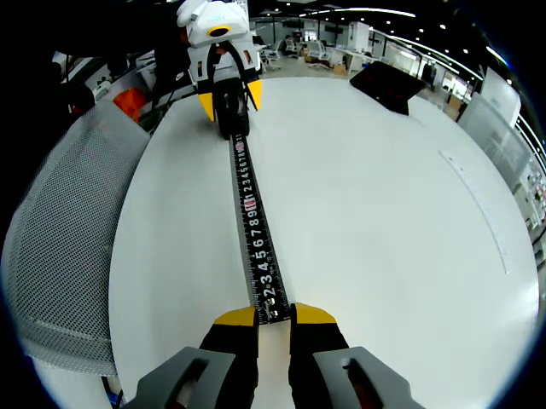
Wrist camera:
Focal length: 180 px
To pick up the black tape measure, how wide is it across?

Around 2.6 centimeters

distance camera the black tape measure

Around 12.9 centimeters

